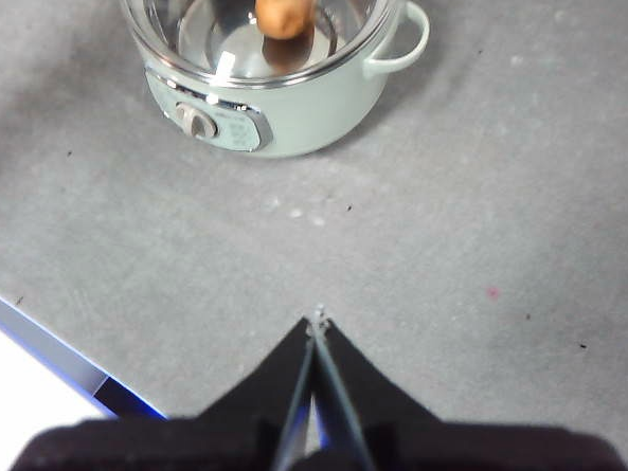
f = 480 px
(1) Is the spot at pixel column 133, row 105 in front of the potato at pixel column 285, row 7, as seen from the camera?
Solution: No
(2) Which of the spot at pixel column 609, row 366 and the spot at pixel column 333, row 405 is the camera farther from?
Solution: The spot at pixel column 609, row 366
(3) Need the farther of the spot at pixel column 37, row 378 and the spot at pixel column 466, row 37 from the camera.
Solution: The spot at pixel column 466, row 37
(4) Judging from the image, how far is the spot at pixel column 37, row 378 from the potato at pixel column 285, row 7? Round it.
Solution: 41 centimetres
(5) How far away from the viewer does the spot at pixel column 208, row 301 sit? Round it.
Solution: 45 centimetres
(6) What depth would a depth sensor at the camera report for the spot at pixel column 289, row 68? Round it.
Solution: 50 centimetres
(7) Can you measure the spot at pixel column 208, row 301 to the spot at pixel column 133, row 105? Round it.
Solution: 23 centimetres
